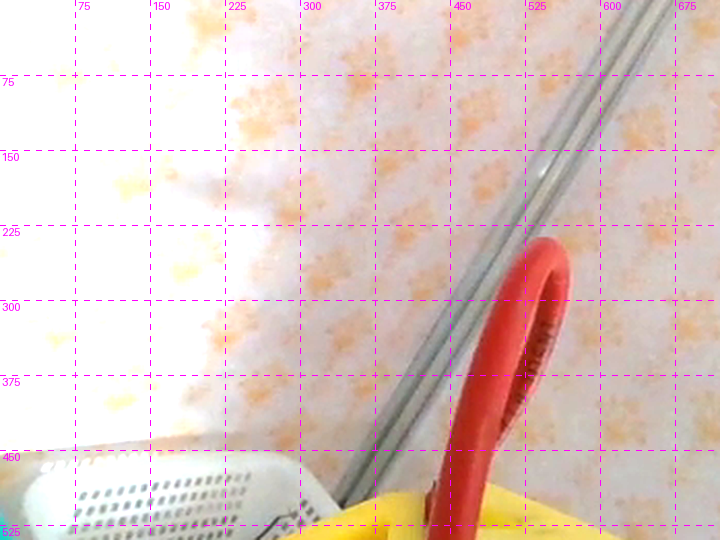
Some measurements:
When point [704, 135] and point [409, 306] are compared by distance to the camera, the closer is point [704, 135].
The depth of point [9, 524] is 61.1 cm.
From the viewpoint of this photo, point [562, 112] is 78.9 cm away.
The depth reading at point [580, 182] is 80.3 cm.
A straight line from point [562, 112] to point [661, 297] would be 20.6 cm long.
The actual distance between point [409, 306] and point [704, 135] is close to 33.2 cm.
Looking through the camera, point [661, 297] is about 74.2 cm away.
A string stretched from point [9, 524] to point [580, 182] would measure 57.6 cm.
